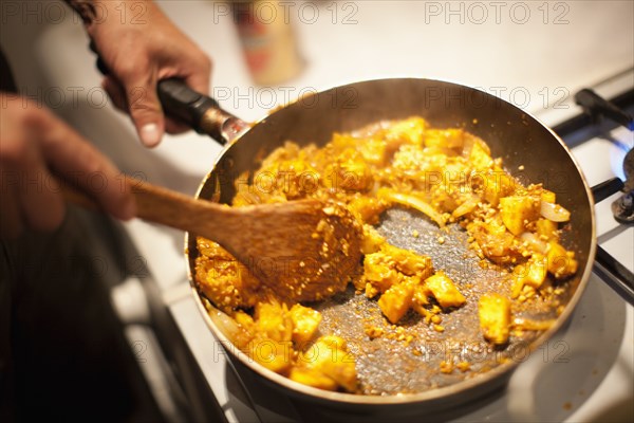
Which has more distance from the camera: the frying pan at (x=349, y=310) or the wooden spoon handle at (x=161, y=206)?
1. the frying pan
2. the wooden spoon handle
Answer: 1
